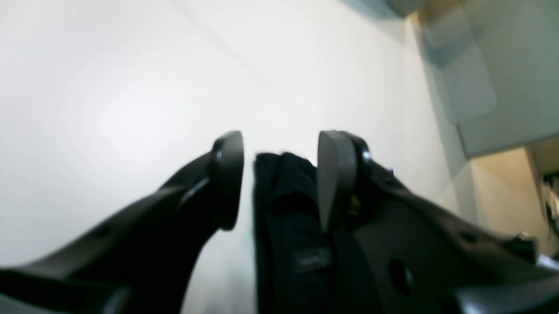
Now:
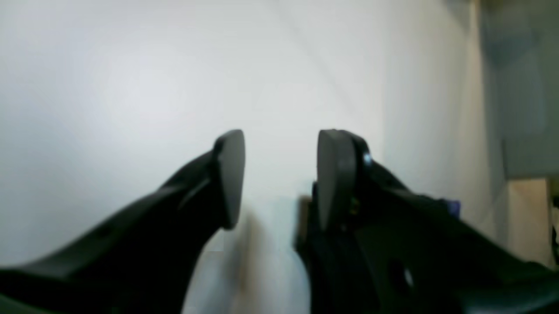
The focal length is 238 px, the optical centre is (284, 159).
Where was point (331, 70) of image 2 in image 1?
[263, 81]
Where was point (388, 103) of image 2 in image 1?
[321, 104]
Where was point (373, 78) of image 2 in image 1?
[305, 85]
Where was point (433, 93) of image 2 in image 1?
[369, 93]
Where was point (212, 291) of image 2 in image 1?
hidden
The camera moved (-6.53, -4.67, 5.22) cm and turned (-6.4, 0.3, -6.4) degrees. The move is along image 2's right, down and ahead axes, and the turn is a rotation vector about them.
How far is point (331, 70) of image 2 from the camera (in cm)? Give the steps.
In image 1: (263, 81)
Lens distortion: small
With the camera's turn undone = (263, 81) rotated by (6.4, -0.3, 6.4) degrees = (272, 48)
Shift in x = 272 - 331 = -59 px
Pixels from centre = 272 - 284 = -12 px
Depth = (focal length × move right - pixels from centre × move ahead) / shift = (238 × (-6.53) - (-12) × 5.22) / (-59) = (-1554.14 - (-62.64)) / (-59) = -1491.5 / (-59) = 25.3 cm
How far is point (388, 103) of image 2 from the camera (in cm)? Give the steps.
In image 1: (321, 104)
Lens distortion: small
With the camera's turn undone = (321, 104) rotated by (6.4, -0.3, 6.4) degrees = (328, 80)
Shift in x = 328 - 388 = -60 px
Pixels from centre = 328 - 284 = 44 px
Depth = (focal length × move right - pixels from centre × move ahead) / shift = (238 × (-6.53) - 44 × 5.22) / (-60) = (-1554.14 - 229.68) / (-60) = -1783.82 / (-60) = 29.7 cm
